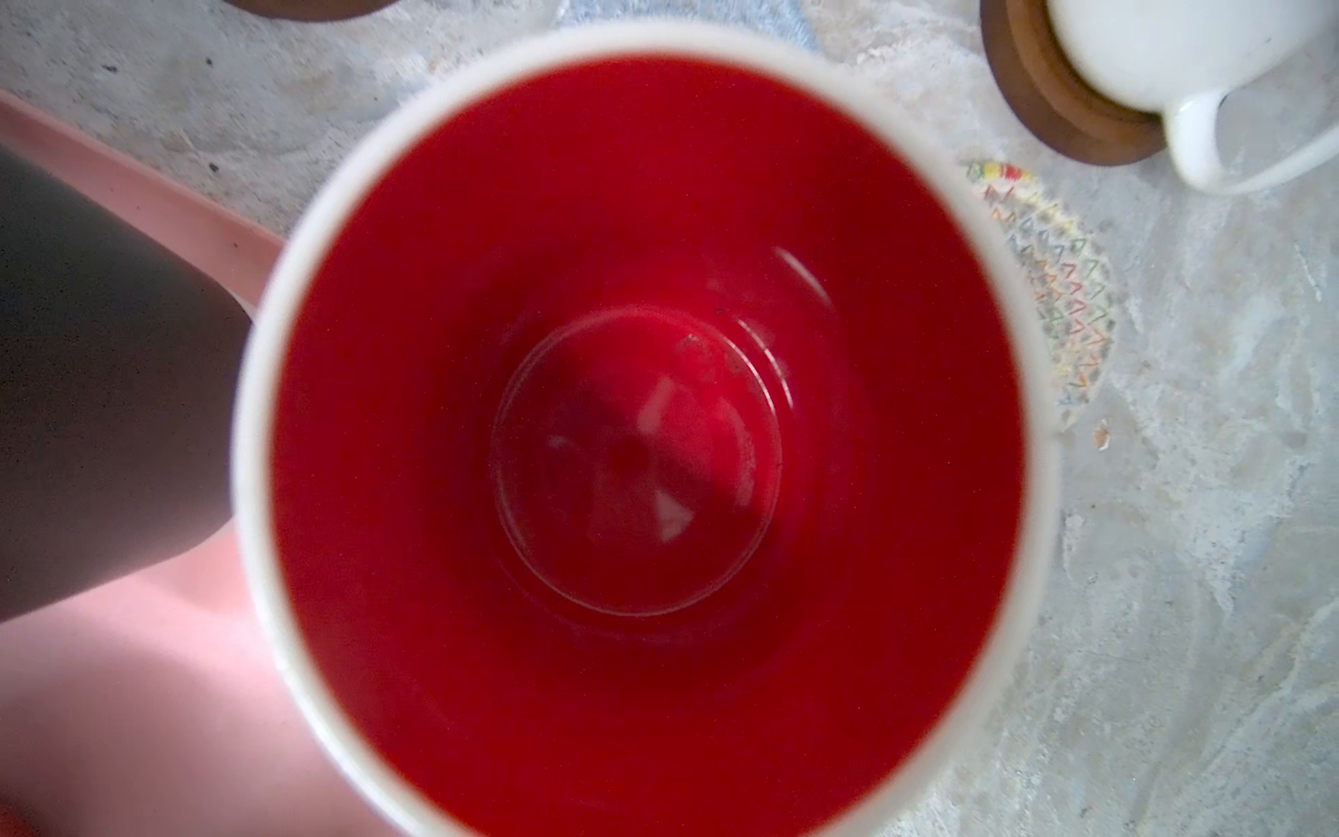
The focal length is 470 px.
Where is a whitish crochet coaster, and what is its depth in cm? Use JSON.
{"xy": [1057, 251], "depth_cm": 18.3}
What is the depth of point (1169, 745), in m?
0.195
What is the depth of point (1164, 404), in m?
0.196
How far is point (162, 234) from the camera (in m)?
0.146
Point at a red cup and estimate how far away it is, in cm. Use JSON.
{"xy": [644, 446], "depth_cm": 12.4}
